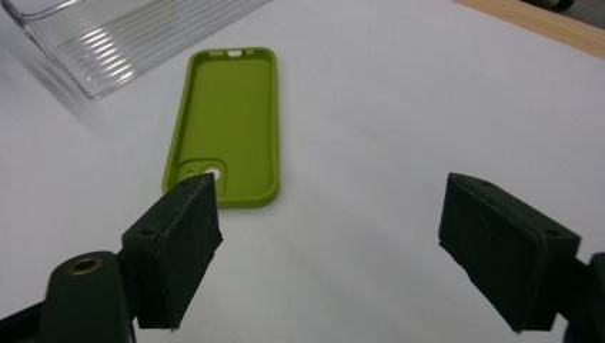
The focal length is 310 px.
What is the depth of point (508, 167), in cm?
22.3
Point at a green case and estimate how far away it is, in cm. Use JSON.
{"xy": [223, 145], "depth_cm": 23.2}
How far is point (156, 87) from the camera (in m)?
0.267
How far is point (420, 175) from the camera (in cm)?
22.1
